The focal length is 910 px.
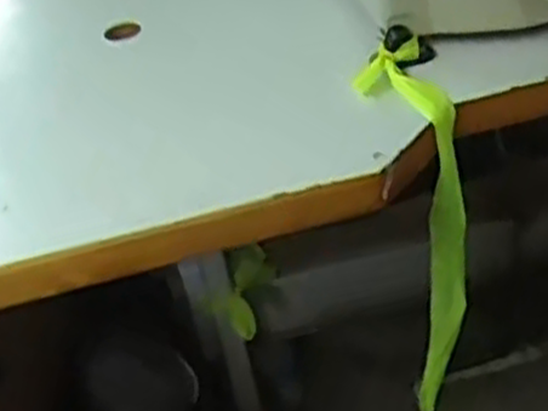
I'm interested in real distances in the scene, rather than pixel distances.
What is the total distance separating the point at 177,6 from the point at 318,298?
1.762 feet

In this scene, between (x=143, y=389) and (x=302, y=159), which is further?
(x=302, y=159)

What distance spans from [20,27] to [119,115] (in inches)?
9.24

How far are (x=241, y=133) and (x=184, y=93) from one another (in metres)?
0.16

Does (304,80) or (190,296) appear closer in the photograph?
(190,296)

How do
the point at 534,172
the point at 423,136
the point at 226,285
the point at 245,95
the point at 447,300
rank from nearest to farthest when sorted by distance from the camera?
the point at 423,136 → the point at 447,300 → the point at 226,285 → the point at 534,172 → the point at 245,95

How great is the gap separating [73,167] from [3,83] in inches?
8.56

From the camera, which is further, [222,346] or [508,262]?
[508,262]

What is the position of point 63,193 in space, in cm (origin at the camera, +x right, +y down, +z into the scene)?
(-43.3, -2.6, 192.4)

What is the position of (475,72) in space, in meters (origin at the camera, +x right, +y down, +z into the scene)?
(0.191, -0.126, 0.853)

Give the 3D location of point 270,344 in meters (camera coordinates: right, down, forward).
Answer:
(-0.004, 0.201, 1.324)

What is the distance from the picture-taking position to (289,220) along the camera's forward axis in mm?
699

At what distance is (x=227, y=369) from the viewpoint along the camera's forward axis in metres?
1.24

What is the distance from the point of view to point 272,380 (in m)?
1.36

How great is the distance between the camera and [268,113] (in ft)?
5.47

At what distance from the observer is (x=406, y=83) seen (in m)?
0.77

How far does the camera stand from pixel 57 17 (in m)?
1.62

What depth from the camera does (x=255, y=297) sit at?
1.30m

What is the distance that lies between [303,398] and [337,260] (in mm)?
263

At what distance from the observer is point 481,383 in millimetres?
1294

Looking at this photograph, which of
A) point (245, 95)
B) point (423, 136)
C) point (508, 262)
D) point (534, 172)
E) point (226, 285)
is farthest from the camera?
point (245, 95)

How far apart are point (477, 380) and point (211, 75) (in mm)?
689

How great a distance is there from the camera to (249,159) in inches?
71.60
